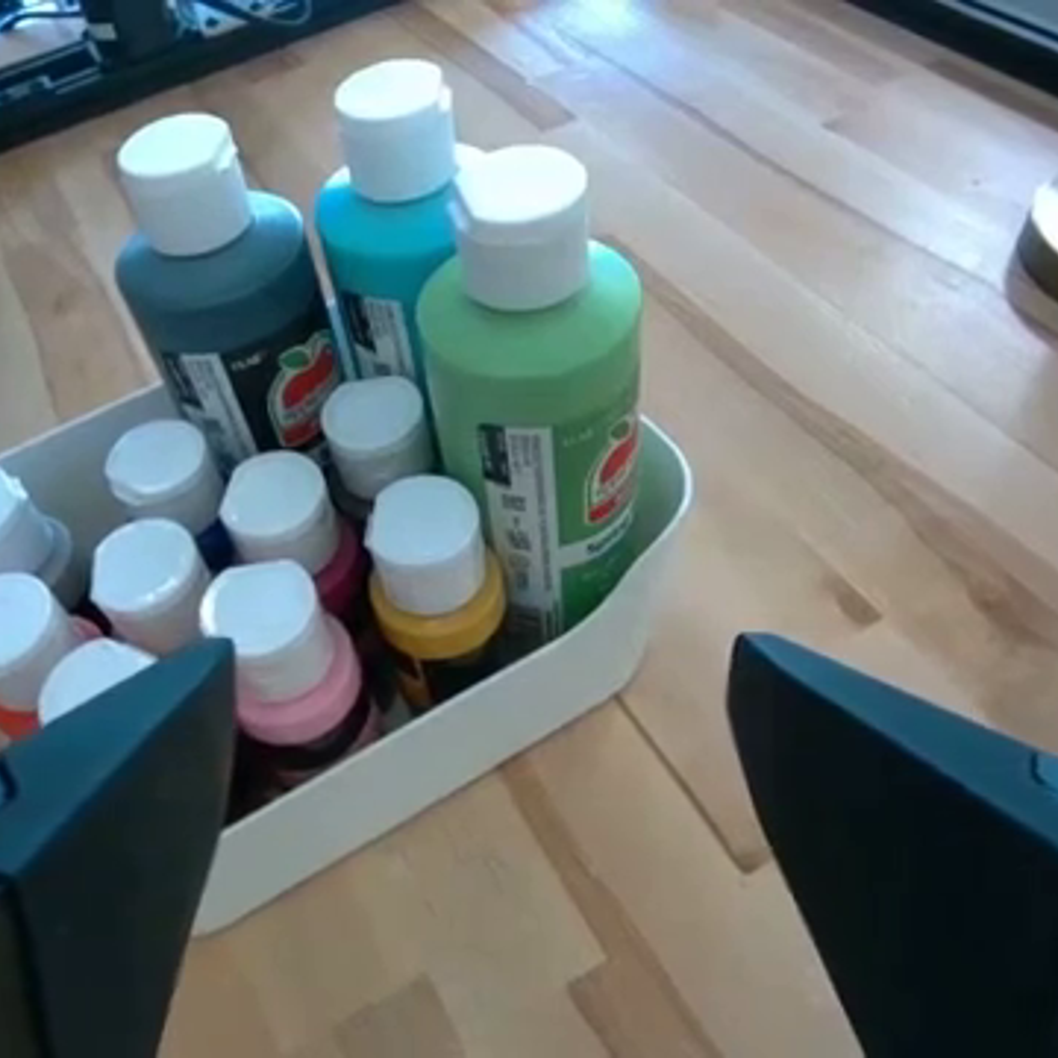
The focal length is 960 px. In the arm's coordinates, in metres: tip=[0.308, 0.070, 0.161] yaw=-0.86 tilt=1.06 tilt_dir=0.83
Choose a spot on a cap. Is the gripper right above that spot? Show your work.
Cap: pixel (180, 174)
Where the gripper would land: (605, 1028)
Gap right in the picture ~ -0.067 m
Gap up in the picture ~ 0.142 m
Picture right, in the arm's axes = (cos(yaw), sin(yaw)) = (cos(-0.86), sin(-0.86)) = (0.652, -0.758)
Picture up, in the arm's axes = (-sin(yaw), cos(yaw)) = (0.758, 0.652)
Move = gap right * picture right + gap up * picture up = -0.067 * (0.652, -0.758) + 0.142 * (0.758, 0.652) = (0.064, 0.143) m
New position = tip + move = (0.308, 0.070) + (0.064, 0.143) = (0.372, 0.213) m
Distance to move = sqrt(0.064**2 + 0.143**2) = 0.157 m
Lined up (within 0.02 m)? 0.157 >= 0.02, so no
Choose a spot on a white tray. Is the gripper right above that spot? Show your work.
White tray: pixel (456, 745)
Where the gripper would land: (605, 1028)
Gap right in the picture ~ -0.030 m
Gap up in the picture ~ 0.064 m
Picture right, in the arm's axes = (cos(yaw), sin(yaw)) = (cos(-0.86), sin(-0.86)) = (0.652, -0.758)
Picture up, in the arm's axes = (-sin(yaw), cos(yaw)) = (0.758, 0.652)
Move = gap right * picture right + gap up * picture up = -0.030 * (0.652, -0.758) + 0.064 * (0.758, 0.652) = (0.029, 0.064) m
New position = tip + move = (0.308, 0.070) + (0.029, 0.064) = (0.337, 0.134) m
Distance to move = sqrt(0.029**2 + 0.064**2) = 0.070 m
Lined up (within 0.02 m)? 0.070 >= 0.02, so no
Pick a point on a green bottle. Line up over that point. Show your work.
Green bottle: pixel (527, 312)
Where the gripper would land: (605, 1028)
Gap right in the picture ~ 0.006 m (as if seen from straight overhead; perspective puts the point's pixel left of the landing spot)
Gap up in the picture ~ 0.105 m
Picture right, in the arm's axes = (cos(yaw), sin(yaw)) = (cos(-0.86), sin(-0.86)) = (0.652, -0.758)
Picture up, in the arm's axes = (-sin(yaw), cos(yaw)) = (0.758, 0.652)
Move = gap right * picture right + gap up * picture up = 0.006 * (0.652, -0.758) + 0.105 * (0.758, 0.652) = (0.084, 0.064) m
New position = tip + move = (0.308, 0.070) + (0.084, 0.064) = (0.392, 0.134) m
Distance to move = sqrt(0.084**2 + 0.064**2) = 0.106 m
Lined up before the move (within 0.02 m)? 0.106 >= 0.02, so no
